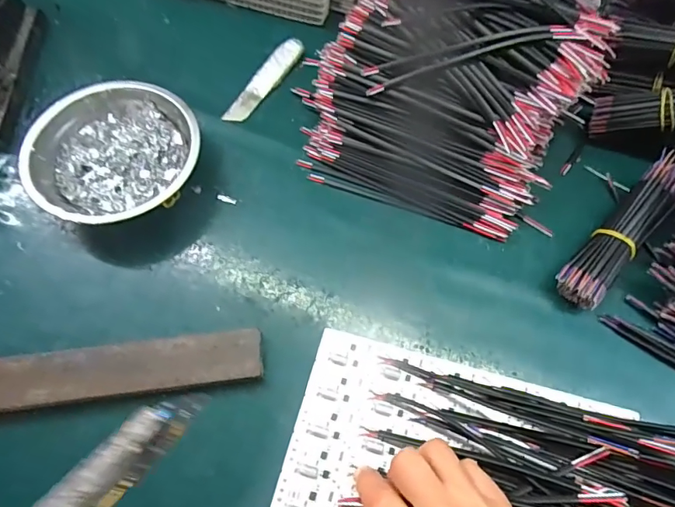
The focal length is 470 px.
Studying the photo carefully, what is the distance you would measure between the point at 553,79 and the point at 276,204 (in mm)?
239

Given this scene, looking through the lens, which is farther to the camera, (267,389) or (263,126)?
(263,126)

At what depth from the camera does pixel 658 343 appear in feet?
1.158

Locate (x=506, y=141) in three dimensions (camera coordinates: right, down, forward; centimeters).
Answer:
(13.2, -8.7, 36.0)

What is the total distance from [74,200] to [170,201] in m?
0.068

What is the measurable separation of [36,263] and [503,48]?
1.289ft

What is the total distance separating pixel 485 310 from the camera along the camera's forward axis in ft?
1.190

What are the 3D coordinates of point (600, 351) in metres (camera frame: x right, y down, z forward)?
(0.205, 0.076, 0.352)

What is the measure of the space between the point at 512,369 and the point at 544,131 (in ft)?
0.635

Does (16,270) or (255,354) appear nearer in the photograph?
(255,354)

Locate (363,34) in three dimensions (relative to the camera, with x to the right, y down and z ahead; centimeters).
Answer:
(2.2, -18.0, 38.7)

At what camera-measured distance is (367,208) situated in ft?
1.321

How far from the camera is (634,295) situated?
14.39 inches

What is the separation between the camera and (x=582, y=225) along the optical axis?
39.2cm

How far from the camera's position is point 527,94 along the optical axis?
0.356m

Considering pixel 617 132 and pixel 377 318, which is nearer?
pixel 377 318

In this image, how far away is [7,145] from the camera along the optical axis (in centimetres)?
41.1

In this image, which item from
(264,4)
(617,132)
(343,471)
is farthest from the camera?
(264,4)

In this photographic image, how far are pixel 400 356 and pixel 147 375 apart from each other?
0.580ft

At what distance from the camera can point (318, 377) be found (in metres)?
0.343

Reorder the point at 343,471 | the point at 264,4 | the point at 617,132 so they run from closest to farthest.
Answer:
the point at 343,471
the point at 617,132
the point at 264,4

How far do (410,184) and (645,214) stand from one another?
0.623 ft

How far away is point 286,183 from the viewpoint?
406 mm
